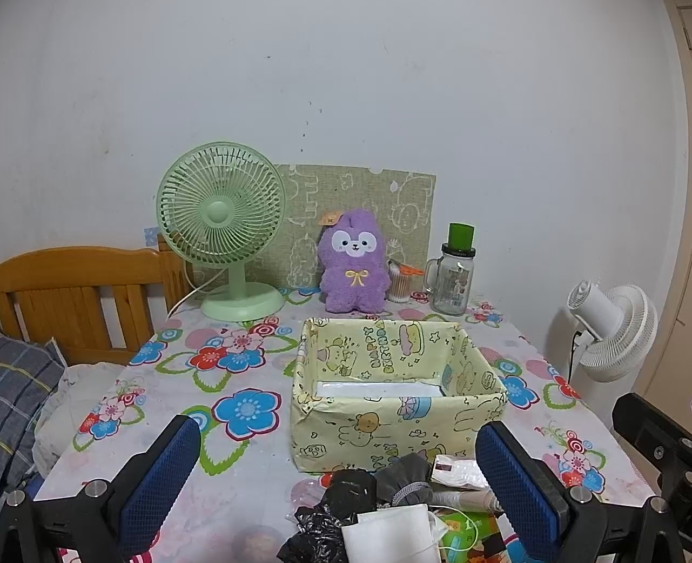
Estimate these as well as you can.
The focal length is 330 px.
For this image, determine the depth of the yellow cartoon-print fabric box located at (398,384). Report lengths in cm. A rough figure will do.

41 centimeters

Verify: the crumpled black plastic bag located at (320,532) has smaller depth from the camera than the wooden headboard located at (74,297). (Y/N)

Y

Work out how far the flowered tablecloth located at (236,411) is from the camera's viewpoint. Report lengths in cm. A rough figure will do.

36 centimeters

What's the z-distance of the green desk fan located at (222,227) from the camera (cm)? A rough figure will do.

50 centimeters

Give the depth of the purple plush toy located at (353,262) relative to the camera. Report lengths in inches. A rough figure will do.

26 inches

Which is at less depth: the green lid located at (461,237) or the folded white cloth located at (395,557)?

the folded white cloth

